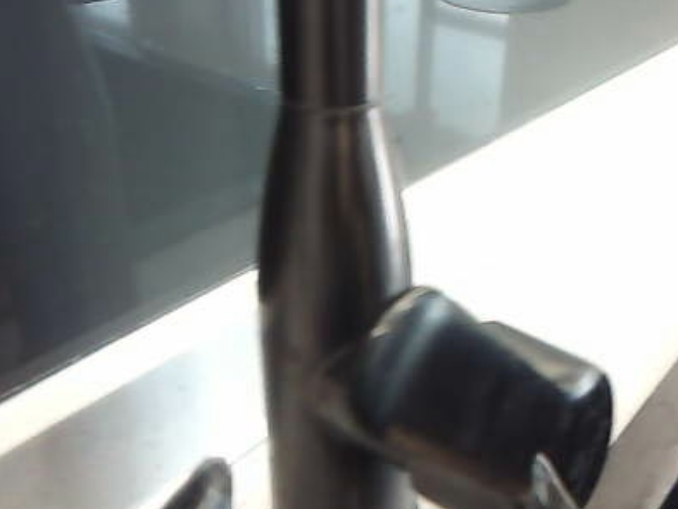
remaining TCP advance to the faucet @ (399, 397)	6.5 cm
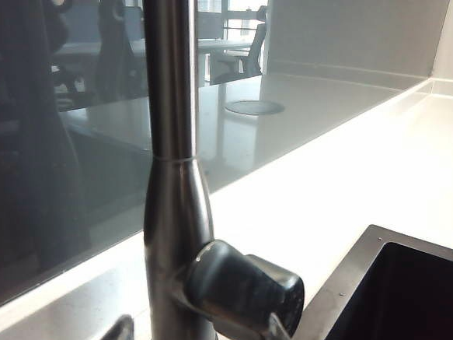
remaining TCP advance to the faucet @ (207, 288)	5.1 cm
